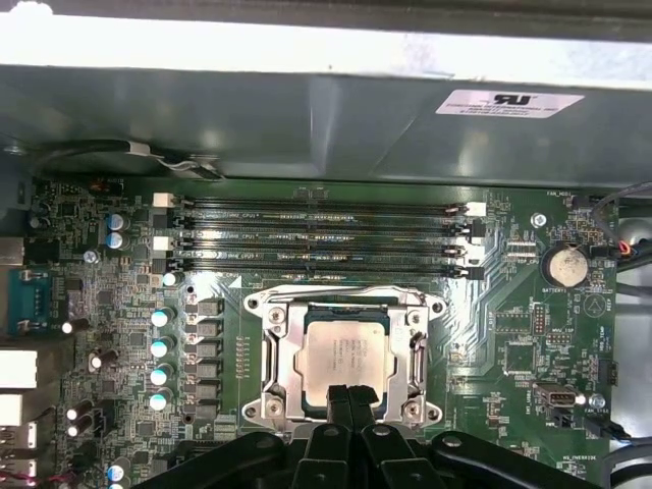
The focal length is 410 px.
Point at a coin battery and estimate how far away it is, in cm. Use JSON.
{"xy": [563, 268], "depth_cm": 20.4}
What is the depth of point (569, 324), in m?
0.21
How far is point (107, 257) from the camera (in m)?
0.20
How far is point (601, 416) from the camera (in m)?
0.21
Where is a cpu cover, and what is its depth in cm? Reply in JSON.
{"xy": [285, 350], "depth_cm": 20.0}
